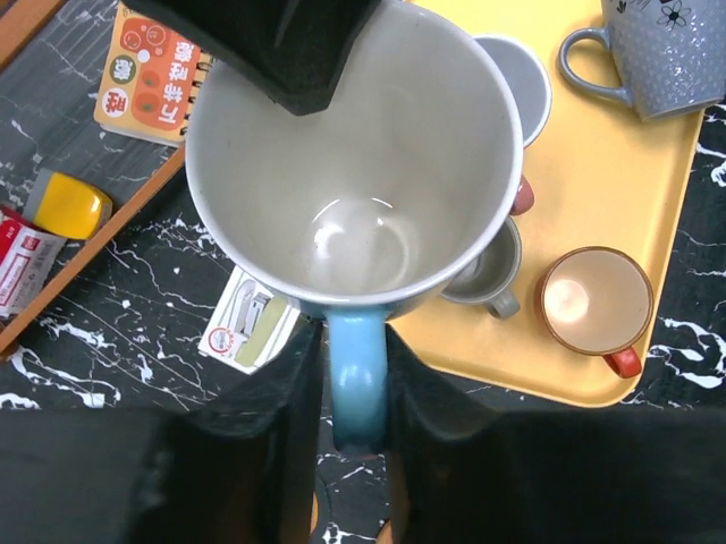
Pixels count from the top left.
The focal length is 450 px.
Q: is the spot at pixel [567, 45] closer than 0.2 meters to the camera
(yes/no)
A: No.
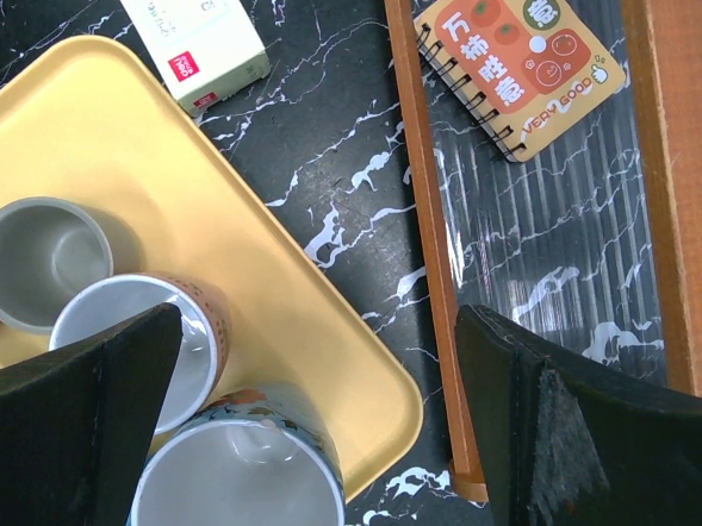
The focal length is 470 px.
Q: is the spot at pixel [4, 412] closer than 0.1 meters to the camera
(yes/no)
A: Yes.
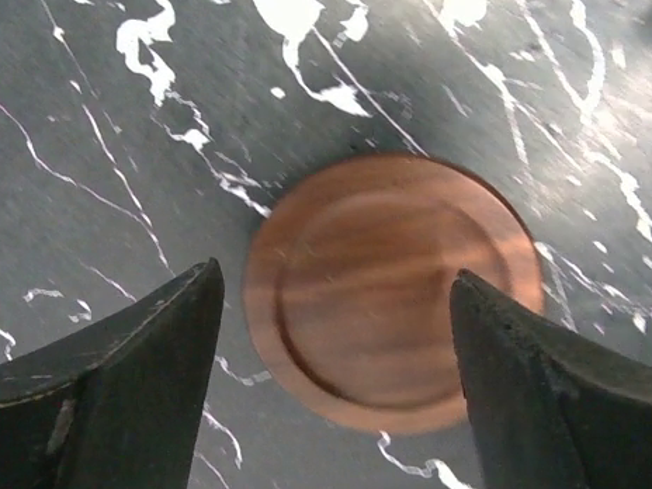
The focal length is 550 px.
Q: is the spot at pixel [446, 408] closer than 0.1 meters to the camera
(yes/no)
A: No.
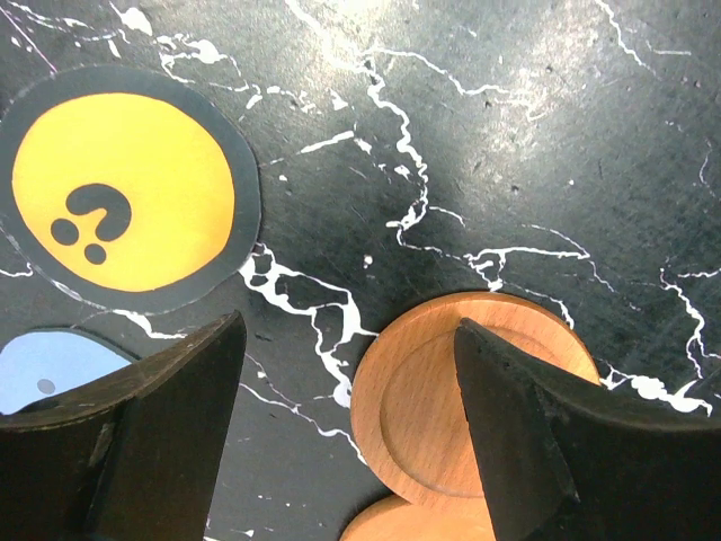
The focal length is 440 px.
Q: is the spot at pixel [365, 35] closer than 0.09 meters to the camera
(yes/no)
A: No.
